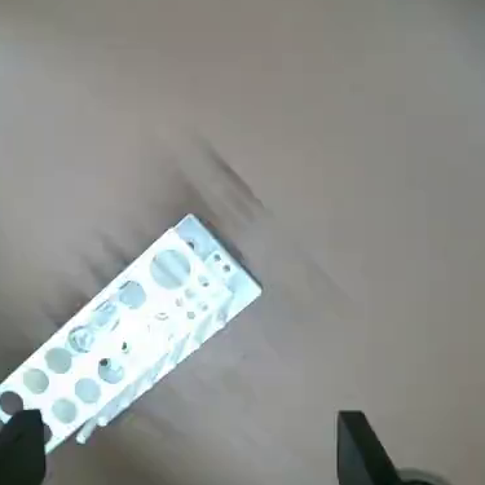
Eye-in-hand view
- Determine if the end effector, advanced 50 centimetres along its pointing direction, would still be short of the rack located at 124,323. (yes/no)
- no
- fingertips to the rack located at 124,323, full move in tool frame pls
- left 2.6 inches, then down 1.4 inches, then forward 8.9 inches
